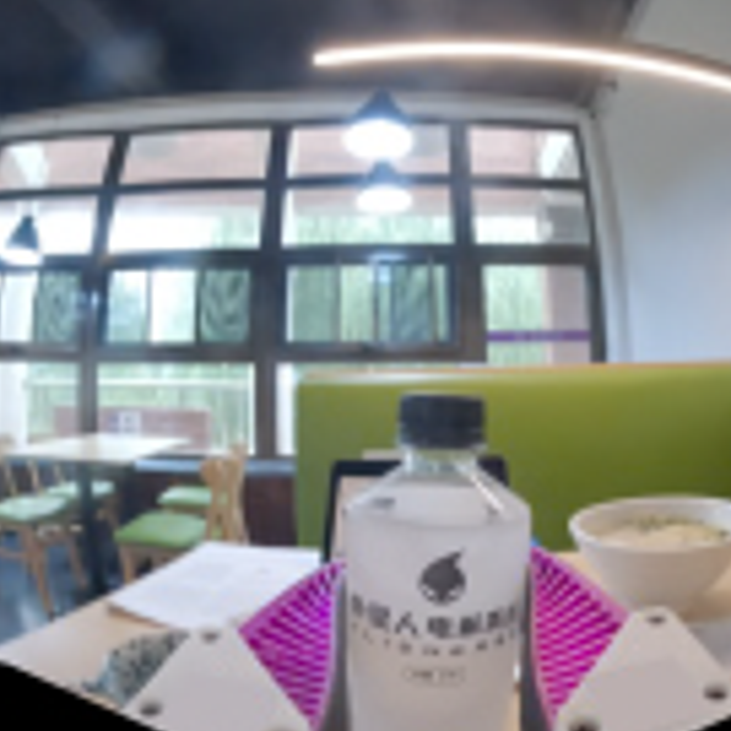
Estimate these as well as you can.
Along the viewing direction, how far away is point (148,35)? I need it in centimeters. I'd say 231.8 centimeters.
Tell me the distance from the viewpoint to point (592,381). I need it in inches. Roughly 43.0 inches from the viewpoint.
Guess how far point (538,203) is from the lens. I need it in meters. Looks like 3.152 meters.
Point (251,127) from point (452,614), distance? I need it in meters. That's roughly 3.751 meters.
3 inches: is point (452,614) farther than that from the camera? Yes
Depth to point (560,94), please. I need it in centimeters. I'd say 291.7 centimeters.
